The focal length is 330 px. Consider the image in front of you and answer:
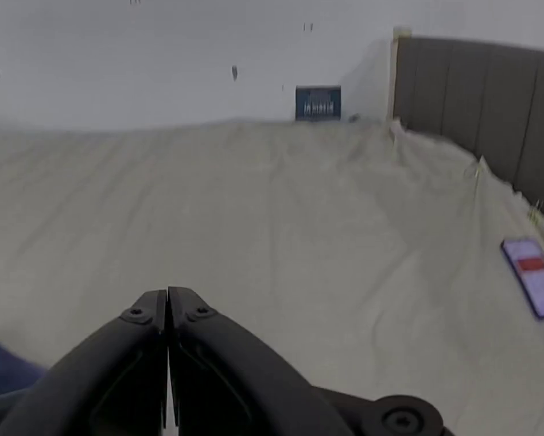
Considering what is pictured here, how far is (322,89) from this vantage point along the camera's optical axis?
113.7 cm

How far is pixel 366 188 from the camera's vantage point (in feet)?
2.121

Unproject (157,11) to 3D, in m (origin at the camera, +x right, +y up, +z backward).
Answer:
(-0.357, 0.694, -0.896)

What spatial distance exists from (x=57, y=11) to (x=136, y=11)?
0.311 metres

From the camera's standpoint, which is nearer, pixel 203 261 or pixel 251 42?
pixel 203 261

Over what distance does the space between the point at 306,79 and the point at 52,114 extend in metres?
0.985

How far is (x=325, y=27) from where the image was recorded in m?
1.026

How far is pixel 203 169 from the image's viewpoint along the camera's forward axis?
719 millimetres

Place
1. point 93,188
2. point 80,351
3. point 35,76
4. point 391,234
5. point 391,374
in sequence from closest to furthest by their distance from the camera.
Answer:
point 80,351 → point 391,374 → point 391,234 → point 93,188 → point 35,76

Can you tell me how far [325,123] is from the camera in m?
1.074

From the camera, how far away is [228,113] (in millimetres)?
1123

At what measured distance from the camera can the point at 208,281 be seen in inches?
16.68

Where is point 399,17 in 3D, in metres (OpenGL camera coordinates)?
(0.535, 0.703, -1.045)

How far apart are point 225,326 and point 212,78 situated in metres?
1.107

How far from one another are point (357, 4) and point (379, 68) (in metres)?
0.246

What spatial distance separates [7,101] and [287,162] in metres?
1.134

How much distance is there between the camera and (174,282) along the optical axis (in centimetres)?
41.3

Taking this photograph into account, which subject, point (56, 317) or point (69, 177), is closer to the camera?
point (56, 317)

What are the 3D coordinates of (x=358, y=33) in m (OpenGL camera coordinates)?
(0.354, 0.639, -1.053)

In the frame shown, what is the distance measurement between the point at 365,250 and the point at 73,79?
3.655 ft

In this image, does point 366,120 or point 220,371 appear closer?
point 220,371

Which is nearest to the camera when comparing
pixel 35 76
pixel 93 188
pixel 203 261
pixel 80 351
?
pixel 80 351
